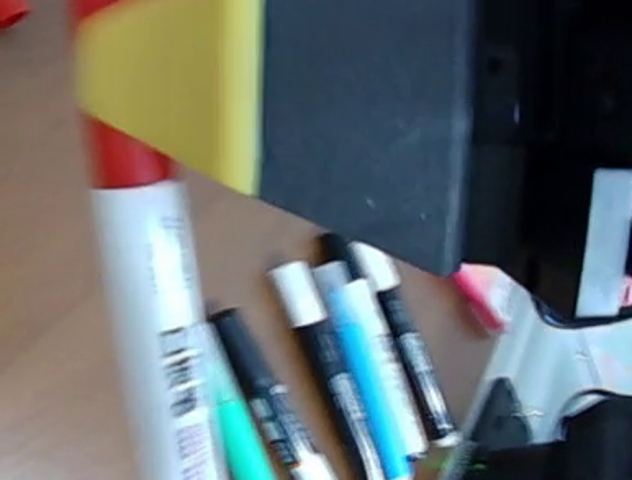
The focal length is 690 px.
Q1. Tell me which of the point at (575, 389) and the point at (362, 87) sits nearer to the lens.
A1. the point at (362, 87)

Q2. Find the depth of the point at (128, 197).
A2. 11.6 cm

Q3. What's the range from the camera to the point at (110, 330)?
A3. 26.7 cm

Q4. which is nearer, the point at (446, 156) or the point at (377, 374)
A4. the point at (446, 156)

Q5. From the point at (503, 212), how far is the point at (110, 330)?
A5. 20.1 cm

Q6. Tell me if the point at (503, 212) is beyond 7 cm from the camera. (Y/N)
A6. Y

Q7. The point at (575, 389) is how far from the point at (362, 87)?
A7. 63.6 cm

